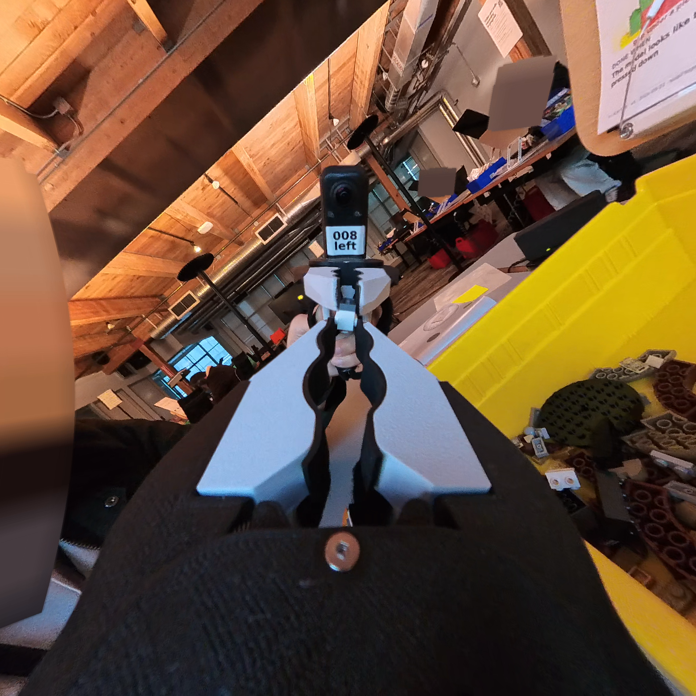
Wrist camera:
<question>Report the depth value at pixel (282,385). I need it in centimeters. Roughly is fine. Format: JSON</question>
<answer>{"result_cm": 9}</answer>
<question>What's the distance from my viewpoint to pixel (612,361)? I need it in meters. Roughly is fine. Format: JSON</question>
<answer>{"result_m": 0.25}</answer>
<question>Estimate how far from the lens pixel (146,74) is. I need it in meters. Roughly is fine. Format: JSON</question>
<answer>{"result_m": 2.39}</answer>
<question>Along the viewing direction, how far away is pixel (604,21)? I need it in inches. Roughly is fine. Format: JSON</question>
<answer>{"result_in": 10}</answer>
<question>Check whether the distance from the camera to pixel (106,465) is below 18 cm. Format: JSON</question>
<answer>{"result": false}</answer>
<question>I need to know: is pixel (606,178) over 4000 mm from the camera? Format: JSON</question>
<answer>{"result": false}</answer>
